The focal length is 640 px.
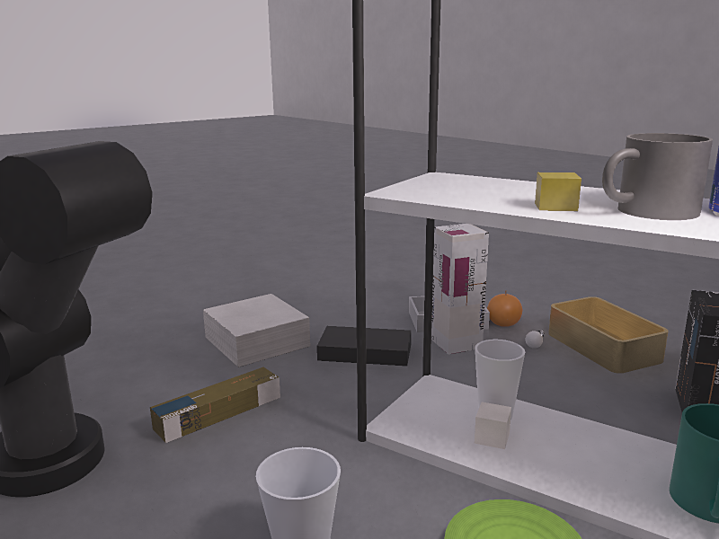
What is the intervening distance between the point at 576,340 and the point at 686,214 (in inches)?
20.16

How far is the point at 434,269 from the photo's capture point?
1.110 m

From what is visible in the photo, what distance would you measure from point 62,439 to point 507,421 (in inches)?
21.74

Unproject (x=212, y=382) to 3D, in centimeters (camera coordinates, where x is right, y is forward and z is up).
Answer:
(-23.5, 101.6, -18.0)

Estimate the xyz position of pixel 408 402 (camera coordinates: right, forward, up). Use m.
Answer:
(0.071, 0.922, -0.192)

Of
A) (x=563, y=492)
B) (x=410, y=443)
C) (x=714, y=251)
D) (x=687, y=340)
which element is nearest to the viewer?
(x=714, y=251)

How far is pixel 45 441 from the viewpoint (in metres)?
0.768

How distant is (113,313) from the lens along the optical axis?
1295mm

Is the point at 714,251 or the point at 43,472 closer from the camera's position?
the point at 714,251

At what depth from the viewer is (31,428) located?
2.481 feet

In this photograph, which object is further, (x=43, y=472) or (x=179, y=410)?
(x=179, y=410)

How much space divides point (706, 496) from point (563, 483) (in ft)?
0.485

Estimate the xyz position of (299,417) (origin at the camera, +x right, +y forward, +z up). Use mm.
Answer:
(-86, 915, -213)

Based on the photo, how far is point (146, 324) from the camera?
1.237 metres

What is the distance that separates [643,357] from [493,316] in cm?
26.6

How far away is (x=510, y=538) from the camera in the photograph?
0.677 m

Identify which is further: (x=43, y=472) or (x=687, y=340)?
(x=687, y=340)

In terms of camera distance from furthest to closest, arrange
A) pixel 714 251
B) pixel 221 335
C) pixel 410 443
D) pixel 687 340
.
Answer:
pixel 221 335 > pixel 687 340 > pixel 410 443 > pixel 714 251

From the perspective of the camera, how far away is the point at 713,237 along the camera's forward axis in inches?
22.38

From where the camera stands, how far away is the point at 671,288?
4.574 feet

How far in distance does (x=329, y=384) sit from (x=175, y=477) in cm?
29.1

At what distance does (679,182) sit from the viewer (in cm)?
61.5

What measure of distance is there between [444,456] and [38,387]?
1.623 ft
